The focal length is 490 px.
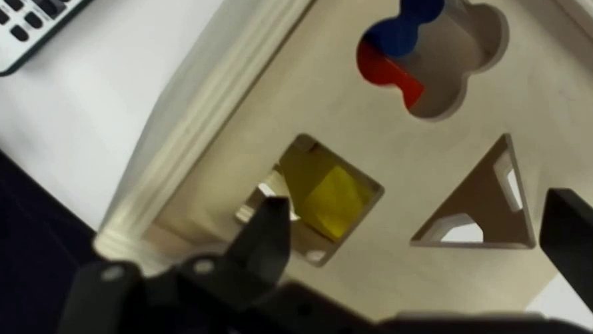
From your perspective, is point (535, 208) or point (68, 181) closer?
point (535, 208)

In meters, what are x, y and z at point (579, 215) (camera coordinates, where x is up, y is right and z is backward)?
(-0.013, 0.080, -0.135)

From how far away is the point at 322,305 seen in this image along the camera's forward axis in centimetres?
9.1

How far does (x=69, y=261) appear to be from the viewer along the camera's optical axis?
1030 mm

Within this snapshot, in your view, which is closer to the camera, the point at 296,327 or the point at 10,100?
the point at 296,327

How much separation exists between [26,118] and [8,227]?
861 mm

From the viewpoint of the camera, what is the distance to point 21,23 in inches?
8.21

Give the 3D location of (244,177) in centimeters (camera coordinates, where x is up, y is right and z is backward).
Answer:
(-0.3, -1.6, -14.8)

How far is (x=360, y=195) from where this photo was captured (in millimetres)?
167

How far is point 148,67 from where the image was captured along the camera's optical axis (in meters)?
0.24

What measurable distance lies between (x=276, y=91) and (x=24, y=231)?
3.309ft

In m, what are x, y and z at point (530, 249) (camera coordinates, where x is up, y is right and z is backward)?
(-0.028, 0.081, -0.166)

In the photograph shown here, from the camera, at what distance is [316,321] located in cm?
8.7

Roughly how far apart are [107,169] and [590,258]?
224mm

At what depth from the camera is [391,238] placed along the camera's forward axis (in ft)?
0.52

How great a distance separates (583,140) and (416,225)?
0.200 feet

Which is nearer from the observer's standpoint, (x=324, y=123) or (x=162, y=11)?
(x=324, y=123)

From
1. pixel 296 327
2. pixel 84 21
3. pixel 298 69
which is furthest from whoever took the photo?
pixel 84 21

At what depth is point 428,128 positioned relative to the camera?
14.8 centimetres

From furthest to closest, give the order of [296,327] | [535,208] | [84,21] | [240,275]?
[84,21] > [535,208] > [240,275] > [296,327]

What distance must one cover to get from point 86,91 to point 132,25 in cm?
4.0

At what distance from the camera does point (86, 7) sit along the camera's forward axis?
211 mm

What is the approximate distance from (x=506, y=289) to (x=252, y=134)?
0.342 ft
